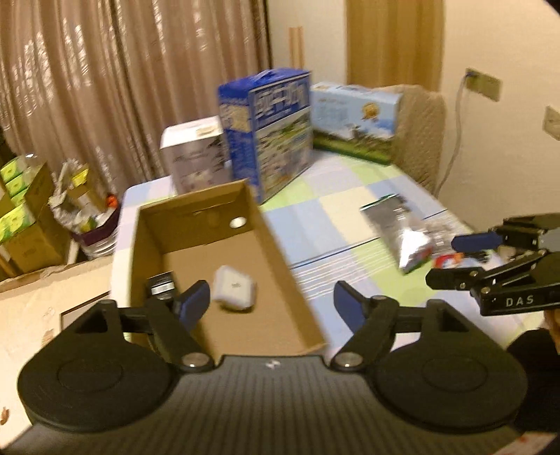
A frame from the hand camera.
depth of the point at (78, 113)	1.155 m
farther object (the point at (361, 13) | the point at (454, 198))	The point at (454, 198)
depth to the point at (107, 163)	1.432 m
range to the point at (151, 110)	1.343 m
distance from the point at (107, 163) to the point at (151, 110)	0.465 m
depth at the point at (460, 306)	0.371 m
